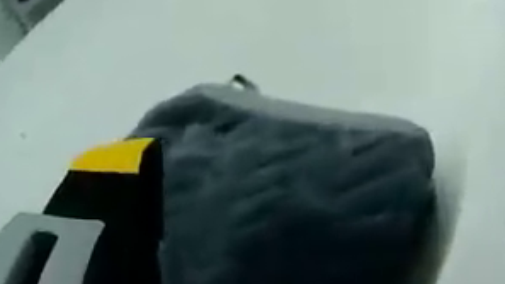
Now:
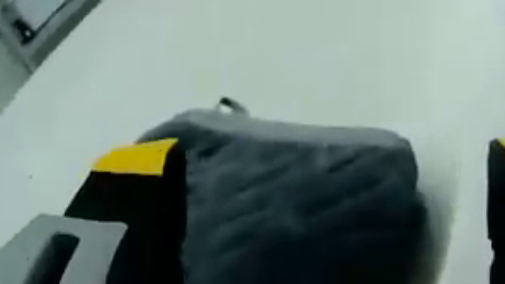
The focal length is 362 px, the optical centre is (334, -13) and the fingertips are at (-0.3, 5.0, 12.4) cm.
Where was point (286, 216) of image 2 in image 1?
[309, 195]
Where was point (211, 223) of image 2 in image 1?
[229, 197]
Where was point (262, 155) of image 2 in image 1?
[282, 134]
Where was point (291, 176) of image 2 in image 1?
[312, 156]
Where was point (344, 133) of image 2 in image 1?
[363, 118]
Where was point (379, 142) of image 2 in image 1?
[400, 130]
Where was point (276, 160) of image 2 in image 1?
[296, 140]
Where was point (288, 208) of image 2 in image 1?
[310, 187]
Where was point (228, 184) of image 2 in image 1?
[247, 160]
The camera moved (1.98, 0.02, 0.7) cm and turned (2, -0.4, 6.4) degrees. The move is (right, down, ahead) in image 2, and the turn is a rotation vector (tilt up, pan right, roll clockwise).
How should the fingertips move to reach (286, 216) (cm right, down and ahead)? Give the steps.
Match in image 1: (309, 195)
Lens distortion: too large to triangulate
Depth by eye ~ 13.0 cm
Right of the camera ~ -2.0 cm
Down from the camera ~ 9.7 cm
From the fingertips = (right, down, depth) - fingertips = (-2.0, 9.7, 13.0) - (-0.3, 5.0, 12.4) = (-1.7, 4.7, 0.6) cm
If I closed now, would that point be between the fingertips? no
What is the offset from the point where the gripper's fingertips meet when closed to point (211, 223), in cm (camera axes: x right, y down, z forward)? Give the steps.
Match in image 1: (229, 197)
Lens distortion: too large to triangulate
Depth by eye ~ 13.8 cm
Right of the camera ~ -5.8 cm
Down from the camera ~ 11.2 cm
From the fingertips = (right, down, depth) - fingertips = (-5.8, 11.2, 13.8) - (-0.3, 5.0, 12.4) = (-5.5, 6.2, 1.4) cm
If I closed now, would that point be between the fingertips? no
